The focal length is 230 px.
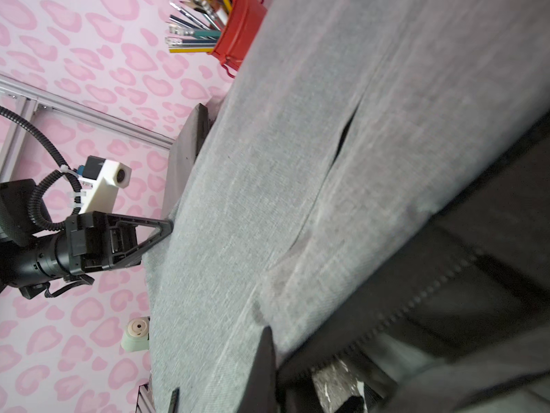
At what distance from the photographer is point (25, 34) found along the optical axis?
49.5 centimetres

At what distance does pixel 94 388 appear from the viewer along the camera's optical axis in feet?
2.062

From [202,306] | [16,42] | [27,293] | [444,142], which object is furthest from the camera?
[16,42]

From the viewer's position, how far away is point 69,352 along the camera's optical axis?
2.003 feet

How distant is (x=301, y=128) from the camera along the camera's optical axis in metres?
0.139

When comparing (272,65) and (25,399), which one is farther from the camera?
(25,399)

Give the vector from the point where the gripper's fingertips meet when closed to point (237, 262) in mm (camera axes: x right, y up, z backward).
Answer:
(-27, 15, -66)

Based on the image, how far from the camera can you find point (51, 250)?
286 mm

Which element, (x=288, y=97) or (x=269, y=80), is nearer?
(x=288, y=97)

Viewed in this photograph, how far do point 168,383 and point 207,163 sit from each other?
0.193 meters

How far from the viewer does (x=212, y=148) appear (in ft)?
0.850

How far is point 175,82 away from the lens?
1.955 ft

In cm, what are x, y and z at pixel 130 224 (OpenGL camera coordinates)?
(-19.8, -2.3, -31.6)

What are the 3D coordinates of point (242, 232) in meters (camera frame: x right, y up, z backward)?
(-0.023, -0.017, -0.164)

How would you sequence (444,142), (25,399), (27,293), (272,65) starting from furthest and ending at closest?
(25,399) > (27,293) > (272,65) > (444,142)

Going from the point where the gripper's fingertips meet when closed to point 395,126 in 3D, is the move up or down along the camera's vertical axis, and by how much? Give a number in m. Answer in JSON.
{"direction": "up", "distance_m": 0.073}

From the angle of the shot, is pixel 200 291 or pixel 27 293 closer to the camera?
pixel 200 291

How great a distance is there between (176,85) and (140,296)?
1.961 ft

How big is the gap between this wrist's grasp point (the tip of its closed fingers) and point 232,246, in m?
0.085

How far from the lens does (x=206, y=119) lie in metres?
0.589

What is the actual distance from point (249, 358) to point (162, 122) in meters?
0.798

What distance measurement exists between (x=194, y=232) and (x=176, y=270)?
47mm

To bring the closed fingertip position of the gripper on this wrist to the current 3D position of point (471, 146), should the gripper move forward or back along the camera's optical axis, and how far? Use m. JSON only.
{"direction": "back", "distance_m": 0.040}

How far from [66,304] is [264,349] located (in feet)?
2.645

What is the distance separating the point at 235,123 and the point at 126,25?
17.42 inches

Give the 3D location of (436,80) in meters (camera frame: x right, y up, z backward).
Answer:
(0.046, 0.033, -0.065)

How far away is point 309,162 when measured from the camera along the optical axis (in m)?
0.127
